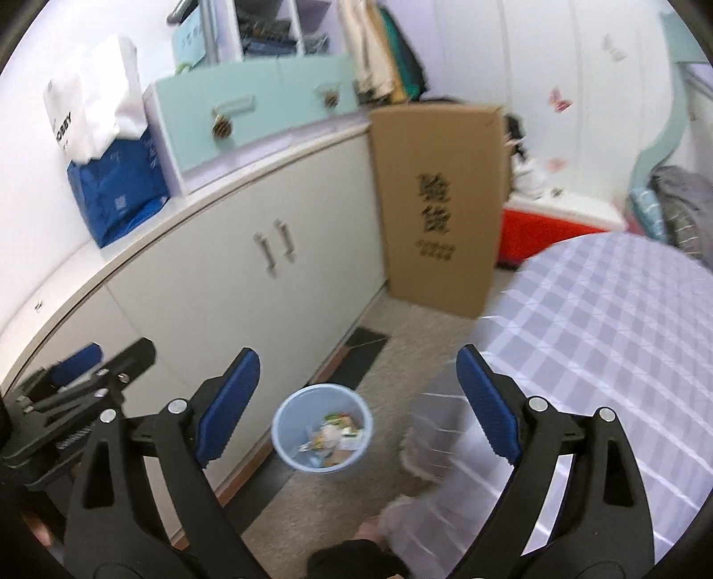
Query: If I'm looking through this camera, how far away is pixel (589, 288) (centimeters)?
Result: Roughly 21.4 cm.
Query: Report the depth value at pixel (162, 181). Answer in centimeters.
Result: About 52.9 cm.
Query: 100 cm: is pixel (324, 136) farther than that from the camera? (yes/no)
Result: No.
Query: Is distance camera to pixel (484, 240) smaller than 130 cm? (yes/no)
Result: Yes.
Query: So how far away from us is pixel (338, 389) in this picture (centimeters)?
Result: I'd say 65.9 cm.
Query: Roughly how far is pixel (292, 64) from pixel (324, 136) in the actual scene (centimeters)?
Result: About 27.3 cm.
